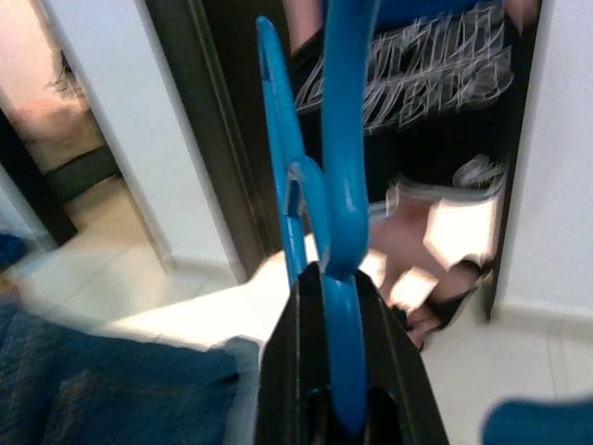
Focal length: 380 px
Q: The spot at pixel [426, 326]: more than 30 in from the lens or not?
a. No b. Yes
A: b
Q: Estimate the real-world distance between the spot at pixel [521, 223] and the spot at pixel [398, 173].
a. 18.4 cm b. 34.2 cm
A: b
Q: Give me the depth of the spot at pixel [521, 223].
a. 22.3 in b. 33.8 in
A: b
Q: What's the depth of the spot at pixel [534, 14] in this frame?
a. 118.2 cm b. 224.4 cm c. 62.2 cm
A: c
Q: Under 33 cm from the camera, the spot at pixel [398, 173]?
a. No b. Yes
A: a
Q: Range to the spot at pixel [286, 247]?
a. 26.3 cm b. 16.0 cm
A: b
